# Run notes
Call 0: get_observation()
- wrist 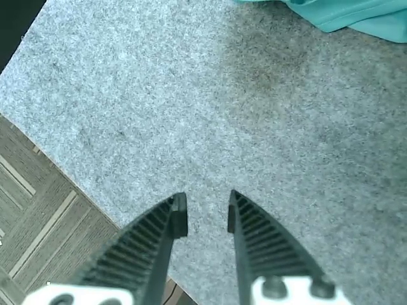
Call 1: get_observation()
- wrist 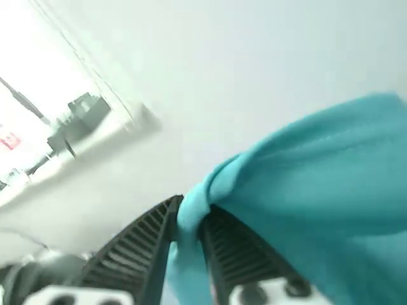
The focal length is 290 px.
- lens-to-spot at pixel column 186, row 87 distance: 483 millimeters.
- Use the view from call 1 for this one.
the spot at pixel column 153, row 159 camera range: 601 millimeters.
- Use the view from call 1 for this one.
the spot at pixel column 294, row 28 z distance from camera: 411 millimeters.
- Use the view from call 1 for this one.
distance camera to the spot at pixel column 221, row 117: 512 millimeters.
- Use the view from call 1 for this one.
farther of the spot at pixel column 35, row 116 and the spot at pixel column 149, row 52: The spot at pixel column 35, row 116.
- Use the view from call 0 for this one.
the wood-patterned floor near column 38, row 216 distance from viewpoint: 1063 millimeters.
